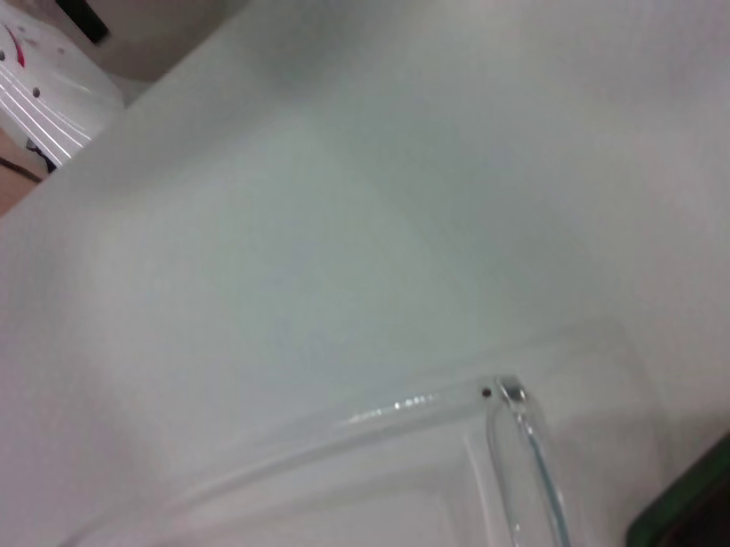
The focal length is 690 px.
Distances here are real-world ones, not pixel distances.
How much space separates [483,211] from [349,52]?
0.202ft

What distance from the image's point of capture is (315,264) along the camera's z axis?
19.9 centimetres

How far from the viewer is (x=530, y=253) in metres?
0.20

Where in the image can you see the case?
(684, 519)

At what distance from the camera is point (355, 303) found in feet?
0.65

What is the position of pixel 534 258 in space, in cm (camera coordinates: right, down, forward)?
(4.7, -0.5, 20.0)

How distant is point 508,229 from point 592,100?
0.04 m

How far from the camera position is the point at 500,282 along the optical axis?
0.655 feet

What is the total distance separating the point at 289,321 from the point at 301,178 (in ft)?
0.14

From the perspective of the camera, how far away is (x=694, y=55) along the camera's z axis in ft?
0.67

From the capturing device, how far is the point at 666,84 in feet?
0.67

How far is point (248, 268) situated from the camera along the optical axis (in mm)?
201

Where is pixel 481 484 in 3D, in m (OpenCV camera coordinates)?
(0.032, 0.061, 0.202)

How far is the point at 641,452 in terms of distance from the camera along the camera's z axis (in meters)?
0.20

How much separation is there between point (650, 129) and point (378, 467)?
0.416ft
